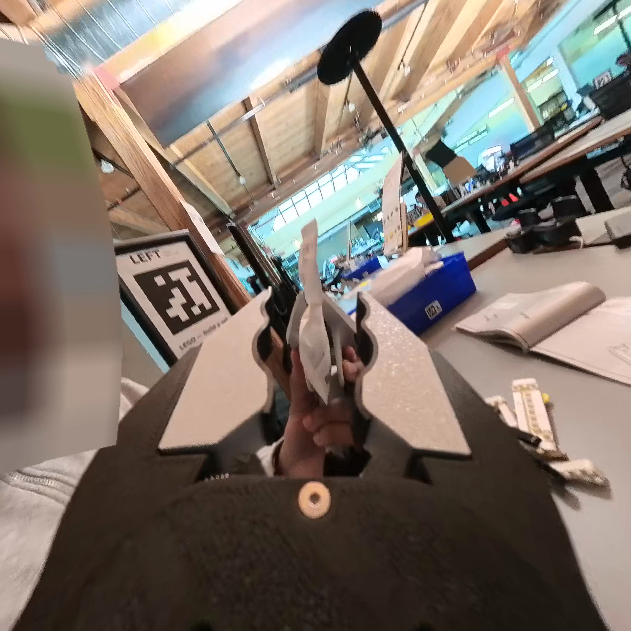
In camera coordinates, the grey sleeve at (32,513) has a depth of 20.3 cm.
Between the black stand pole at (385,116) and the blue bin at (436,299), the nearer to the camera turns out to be the blue bin.
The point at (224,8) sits 184.3 cm from the camera.
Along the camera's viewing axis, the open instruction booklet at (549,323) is 36.0 cm out.
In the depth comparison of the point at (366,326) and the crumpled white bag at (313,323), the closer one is the point at (366,326).
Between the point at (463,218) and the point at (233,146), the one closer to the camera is the point at (463,218).
